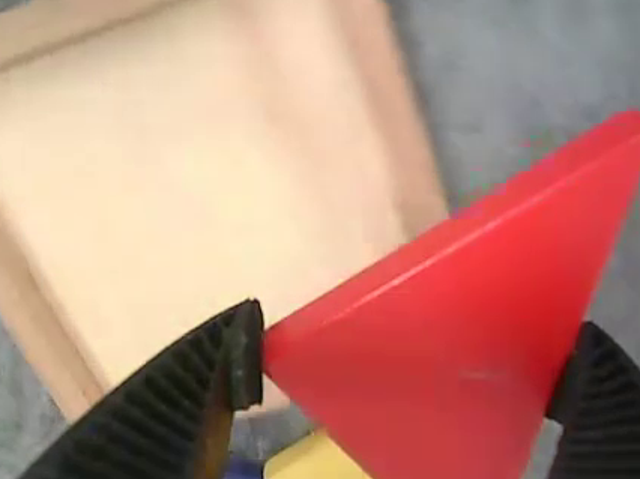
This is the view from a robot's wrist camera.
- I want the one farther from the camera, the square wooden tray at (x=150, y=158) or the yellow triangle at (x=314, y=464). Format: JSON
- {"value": "yellow triangle"}
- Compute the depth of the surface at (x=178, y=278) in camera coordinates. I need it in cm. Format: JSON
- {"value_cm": 19.0}
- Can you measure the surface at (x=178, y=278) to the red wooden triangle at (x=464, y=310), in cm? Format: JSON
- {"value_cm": 10.2}
